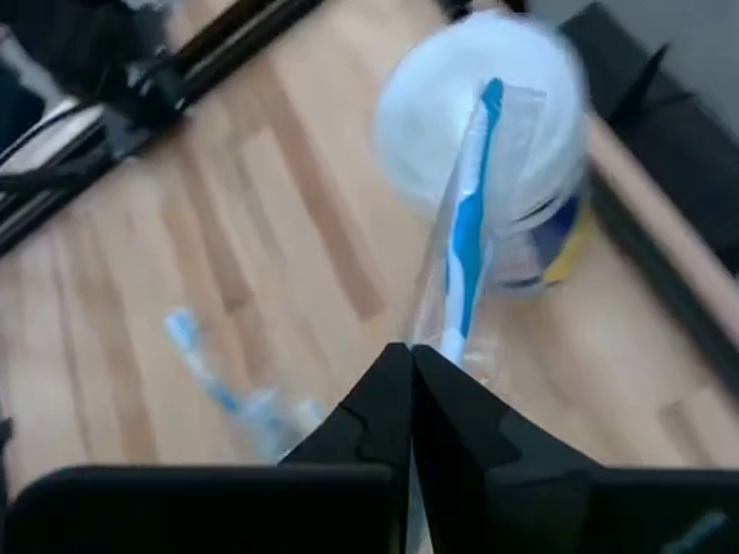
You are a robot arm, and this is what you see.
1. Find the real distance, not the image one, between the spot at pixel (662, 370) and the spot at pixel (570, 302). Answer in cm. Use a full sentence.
Taking depth into account, the spot at pixel (662, 370) and the spot at pixel (570, 302) are 8.1 cm apart.
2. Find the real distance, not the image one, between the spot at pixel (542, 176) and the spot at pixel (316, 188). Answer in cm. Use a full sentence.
Taking depth into account, the spot at pixel (542, 176) and the spot at pixel (316, 188) are 32.9 cm apart.
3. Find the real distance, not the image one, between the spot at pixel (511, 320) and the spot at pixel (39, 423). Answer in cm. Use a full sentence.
Taking depth into account, the spot at pixel (511, 320) and the spot at pixel (39, 423) are 57.6 cm apart.
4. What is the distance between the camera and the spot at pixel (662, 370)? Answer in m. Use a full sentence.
The distance between the lens and the spot at pixel (662, 370) is 0.368 m.
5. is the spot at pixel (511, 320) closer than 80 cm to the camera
yep
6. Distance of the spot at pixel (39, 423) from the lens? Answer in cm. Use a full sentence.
Relative to the camera, the spot at pixel (39, 423) sits at a depth of 60.3 cm.
